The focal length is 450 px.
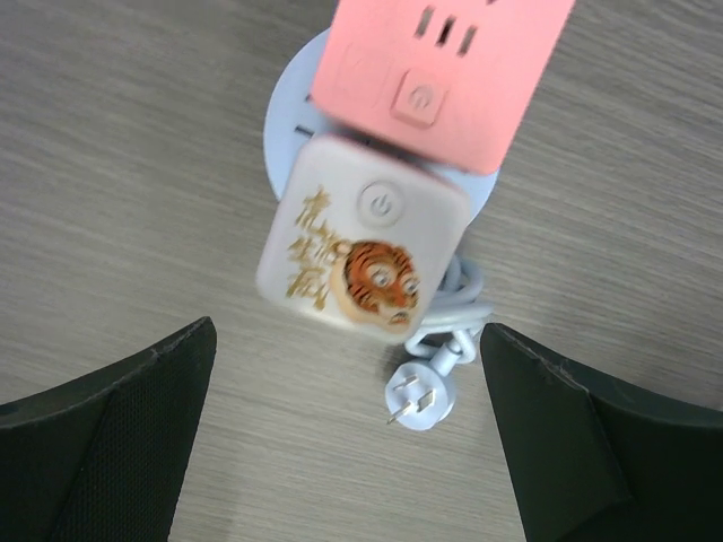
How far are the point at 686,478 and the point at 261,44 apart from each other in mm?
207

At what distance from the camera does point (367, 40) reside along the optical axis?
11.7cm

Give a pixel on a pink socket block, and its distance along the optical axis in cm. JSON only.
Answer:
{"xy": [441, 68], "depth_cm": 12.0}

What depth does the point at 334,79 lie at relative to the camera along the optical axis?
0.120 metres

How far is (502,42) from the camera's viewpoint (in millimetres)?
119

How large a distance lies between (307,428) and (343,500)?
0.205ft

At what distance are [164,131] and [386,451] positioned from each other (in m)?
0.219

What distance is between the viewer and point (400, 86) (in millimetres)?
120

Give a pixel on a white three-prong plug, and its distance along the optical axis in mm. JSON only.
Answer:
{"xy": [420, 395], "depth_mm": 234}

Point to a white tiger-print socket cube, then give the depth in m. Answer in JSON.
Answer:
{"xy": [362, 247], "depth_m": 0.135}

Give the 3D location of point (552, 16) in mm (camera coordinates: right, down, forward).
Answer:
(51, -69, 118)

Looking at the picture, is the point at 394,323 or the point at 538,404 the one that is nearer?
the point at 538,404

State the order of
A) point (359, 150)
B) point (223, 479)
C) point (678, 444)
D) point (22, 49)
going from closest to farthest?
point (678, 444)
point (359, 150)
point (22, 49)
point (223, 479)

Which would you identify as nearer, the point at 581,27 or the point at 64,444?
the point at 64,444

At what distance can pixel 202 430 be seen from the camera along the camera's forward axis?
0.265 meters

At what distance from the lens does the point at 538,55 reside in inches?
4.76

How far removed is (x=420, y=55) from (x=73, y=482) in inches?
4.82

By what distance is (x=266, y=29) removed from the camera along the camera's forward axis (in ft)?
0.635

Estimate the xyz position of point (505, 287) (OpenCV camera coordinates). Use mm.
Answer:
(78, 8, 240)

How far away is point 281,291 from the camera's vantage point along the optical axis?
0.458 feet
